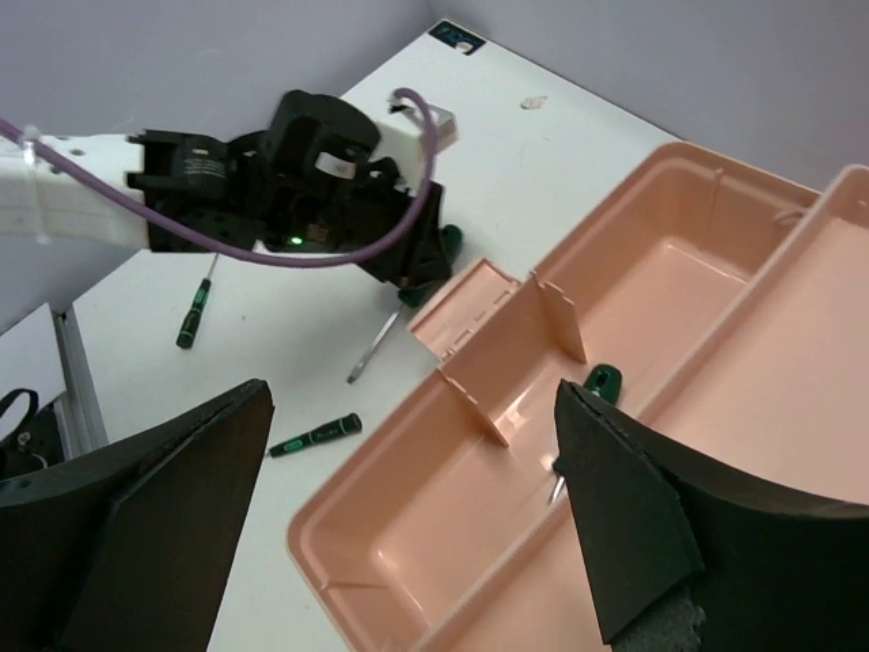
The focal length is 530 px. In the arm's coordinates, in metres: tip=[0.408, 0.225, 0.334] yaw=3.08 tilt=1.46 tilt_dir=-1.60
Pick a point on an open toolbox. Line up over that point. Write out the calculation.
Open toolbox: at (447, 544)
Where the gripper would land: (547, 568)
Error right in the image: about -0.079 m
Error up in the image: about 0.022 m
Image right, in the arm's axes = (cos(yaw), sin(yaw)) = (cos(3.08), sin(3.08)) = (-0.998, 0.062)
Image up, in the arm's axes = (-sin(yaw), cos(yaw)) = (-0.062, -0.998)
Move = error right * image right + error up * image up = -0.079 * (-0.998, 0.062) + 0.022 * (-0.062, -0.998) = (0.077, -0.027) m
Target = tip + move = (0.408, 0.225) + (0.077, -0.027) = (0.485, 0.198) m
Length of the move = sqrt(0.077^2 + (-0.027)^2) = 0.082 m
Lined up before moving (within 0.02 m)? 0.082 >= 0.02, so no
